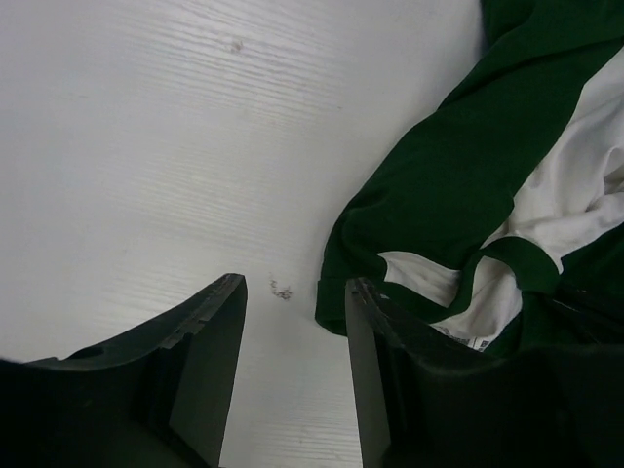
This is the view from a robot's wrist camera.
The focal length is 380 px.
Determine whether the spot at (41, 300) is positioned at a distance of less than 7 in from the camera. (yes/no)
No.
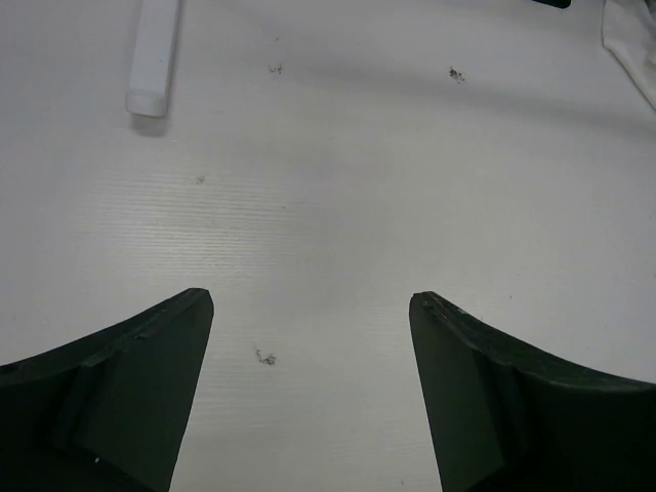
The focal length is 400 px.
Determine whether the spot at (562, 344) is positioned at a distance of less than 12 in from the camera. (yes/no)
No.
